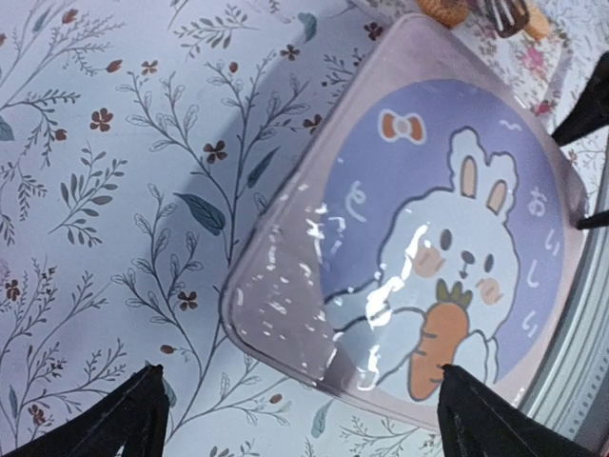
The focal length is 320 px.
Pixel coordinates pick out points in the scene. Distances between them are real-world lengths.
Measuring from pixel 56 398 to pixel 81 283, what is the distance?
87 mm

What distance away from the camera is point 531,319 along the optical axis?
0.483 ft

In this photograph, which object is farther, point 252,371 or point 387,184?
point 252,371

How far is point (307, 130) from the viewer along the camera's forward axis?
0.192m

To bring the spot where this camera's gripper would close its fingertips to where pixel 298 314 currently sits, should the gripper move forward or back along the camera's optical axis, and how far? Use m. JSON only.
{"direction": "forward", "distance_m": 0.023}

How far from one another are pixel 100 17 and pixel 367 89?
7.94 inches

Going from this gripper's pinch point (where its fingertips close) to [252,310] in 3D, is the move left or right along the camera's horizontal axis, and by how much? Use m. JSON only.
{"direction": "left", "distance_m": 0.018}

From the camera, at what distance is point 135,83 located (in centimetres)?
17.4

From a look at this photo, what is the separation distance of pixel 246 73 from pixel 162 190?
0.292 feet

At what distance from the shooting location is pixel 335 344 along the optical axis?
11.9 centimetres

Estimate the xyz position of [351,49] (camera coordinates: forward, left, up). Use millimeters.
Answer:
(201, -35, 121)

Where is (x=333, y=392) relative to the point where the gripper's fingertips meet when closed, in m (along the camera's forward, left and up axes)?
(0.024, -0.012, -0.016)

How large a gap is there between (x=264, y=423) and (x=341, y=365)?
0.319 feet

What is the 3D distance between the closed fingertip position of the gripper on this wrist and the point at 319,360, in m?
0.025

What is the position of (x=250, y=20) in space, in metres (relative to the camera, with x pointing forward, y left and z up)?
(0.190, 0.035, 0.139)

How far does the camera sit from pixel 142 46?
17.5 centimetres

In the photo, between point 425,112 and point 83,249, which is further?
point 83,249

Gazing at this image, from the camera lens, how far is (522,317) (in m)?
0.146

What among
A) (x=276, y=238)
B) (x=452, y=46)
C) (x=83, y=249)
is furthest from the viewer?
(x=83, y=249)

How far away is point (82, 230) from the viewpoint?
164 mm

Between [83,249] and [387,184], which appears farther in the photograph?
[83,249]

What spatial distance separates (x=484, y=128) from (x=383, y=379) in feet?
0.421

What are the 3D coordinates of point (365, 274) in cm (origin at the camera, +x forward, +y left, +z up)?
(12.3, -2.5, -1.9)

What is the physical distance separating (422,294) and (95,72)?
232 mm

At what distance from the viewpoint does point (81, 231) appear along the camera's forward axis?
0.164 m

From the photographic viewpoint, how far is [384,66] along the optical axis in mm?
128

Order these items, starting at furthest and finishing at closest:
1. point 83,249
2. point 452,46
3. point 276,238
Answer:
point 83,249
point 452,46
point 276,238
